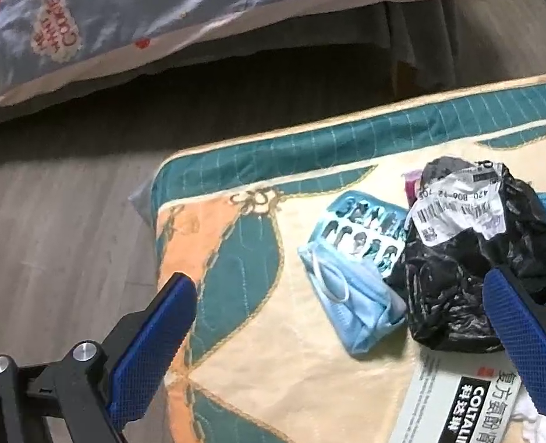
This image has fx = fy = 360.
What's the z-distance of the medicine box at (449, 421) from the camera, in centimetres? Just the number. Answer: 17.5
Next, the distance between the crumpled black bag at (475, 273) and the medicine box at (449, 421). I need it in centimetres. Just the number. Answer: 9.5
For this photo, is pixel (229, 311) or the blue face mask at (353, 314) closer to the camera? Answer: blue face mask at (353, 314)
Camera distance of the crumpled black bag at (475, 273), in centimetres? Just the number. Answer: 18.4
